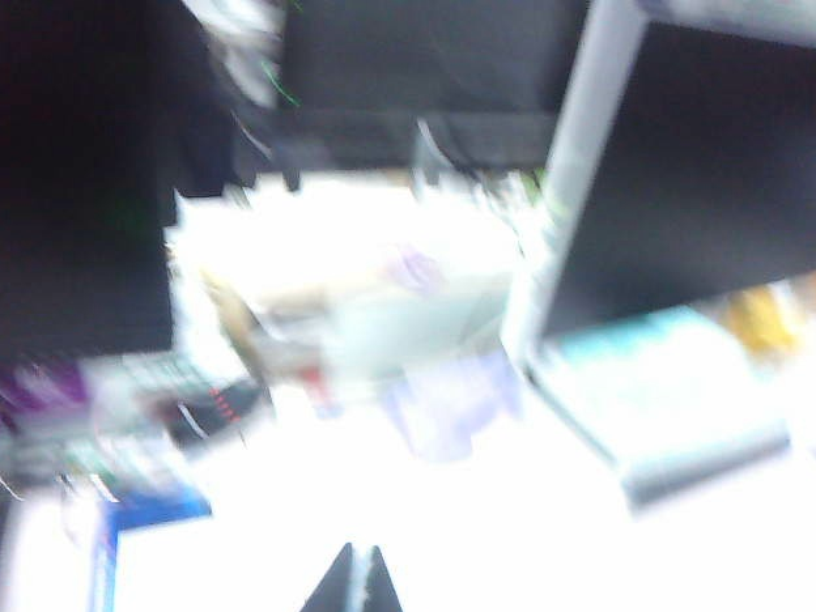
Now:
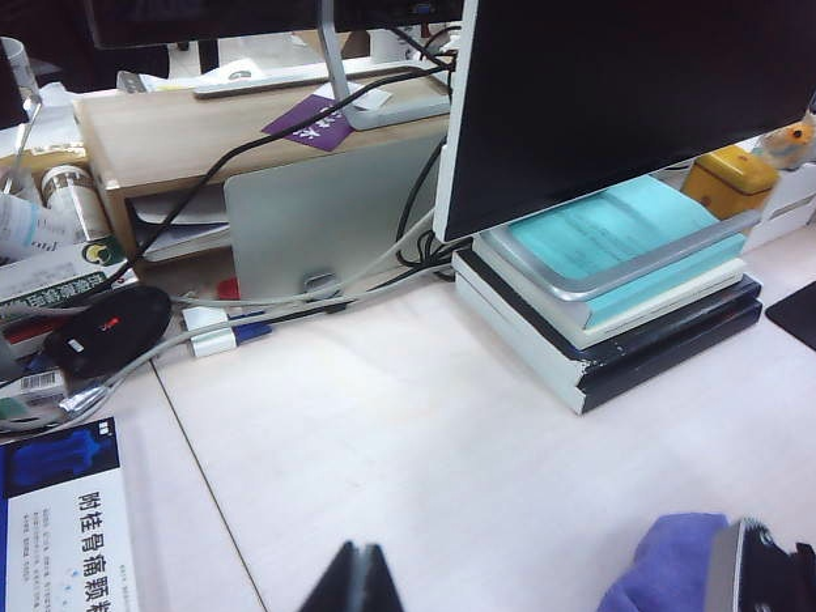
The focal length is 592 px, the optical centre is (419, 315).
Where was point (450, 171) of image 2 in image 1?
[521, 290]
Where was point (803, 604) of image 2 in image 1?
out of view
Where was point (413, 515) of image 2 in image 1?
[463, 592]
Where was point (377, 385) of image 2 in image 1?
[433, 470]
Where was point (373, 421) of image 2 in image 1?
[429, 502]
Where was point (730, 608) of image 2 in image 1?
out of view
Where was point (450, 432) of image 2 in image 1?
[498, 520]
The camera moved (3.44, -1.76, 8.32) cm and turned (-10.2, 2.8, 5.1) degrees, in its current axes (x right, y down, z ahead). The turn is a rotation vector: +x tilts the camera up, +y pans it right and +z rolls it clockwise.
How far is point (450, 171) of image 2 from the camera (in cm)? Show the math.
In image 1: (521, 290)
Lens distortion: small
Corrected for the turn = (521, 290) rotated by (10.2, -2.8, -5.1) degrees = (486, 175)
Parallax in x = 486 - 450 = 36 px
Pixels from centre = 486 - 419 = 67 px
Depth = (focal length * move right - pixels from centre * move ahead) / parallax = (592 * 3.44 - 67 * 8.32) / 36 = (2036.48 - 557.44) / 36 = 1479.04 / 36 = 41.1 cm
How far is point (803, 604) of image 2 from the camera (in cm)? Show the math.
In image 1: out of view, so can't triangulate
Depth by eye ≈ 32.9 cm
